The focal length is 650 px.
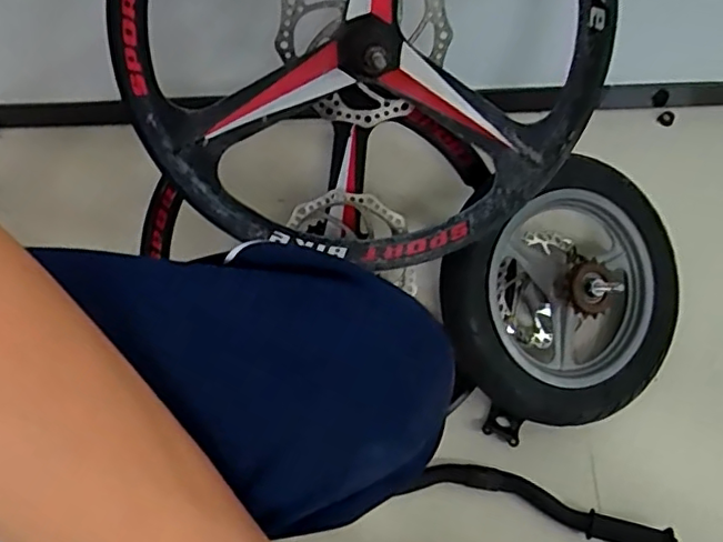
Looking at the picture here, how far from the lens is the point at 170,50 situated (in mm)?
765

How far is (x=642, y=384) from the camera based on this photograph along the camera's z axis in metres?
0.728

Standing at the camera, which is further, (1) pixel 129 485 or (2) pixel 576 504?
(2) pixel 576 504

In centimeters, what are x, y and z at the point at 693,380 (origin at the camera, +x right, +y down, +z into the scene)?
(38.1, 12.6, 74.7)

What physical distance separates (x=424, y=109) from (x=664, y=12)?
29.7 cm

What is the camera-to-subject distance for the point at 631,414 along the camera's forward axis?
74.4 centimetres

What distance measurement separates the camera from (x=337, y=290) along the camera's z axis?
1.002ft

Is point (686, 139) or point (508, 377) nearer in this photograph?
point (508, 377)

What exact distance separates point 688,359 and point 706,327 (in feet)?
0.148

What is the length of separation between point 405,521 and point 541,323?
0.902 feet

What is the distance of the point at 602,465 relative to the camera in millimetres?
725

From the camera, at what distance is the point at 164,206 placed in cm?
69.3

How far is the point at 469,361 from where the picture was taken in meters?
0.673

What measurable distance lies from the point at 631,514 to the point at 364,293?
0.550 metres

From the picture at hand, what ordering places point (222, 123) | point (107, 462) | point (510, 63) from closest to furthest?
point (107, 462), point (222, 123), point (510, 63)

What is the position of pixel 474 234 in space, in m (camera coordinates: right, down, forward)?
(0.111, -0.035, 0.639)

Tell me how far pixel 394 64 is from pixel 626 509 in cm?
52.5

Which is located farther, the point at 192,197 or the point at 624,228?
the point at 624,228

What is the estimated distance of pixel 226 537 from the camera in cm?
23.4

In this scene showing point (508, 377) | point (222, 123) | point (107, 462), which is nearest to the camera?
point (107, 462)

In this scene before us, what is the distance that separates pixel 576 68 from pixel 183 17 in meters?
0.426

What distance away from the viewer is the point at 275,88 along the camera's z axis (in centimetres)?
56.7

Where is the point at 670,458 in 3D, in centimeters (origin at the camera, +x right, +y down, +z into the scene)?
(34.2, 20.7, 72.0)
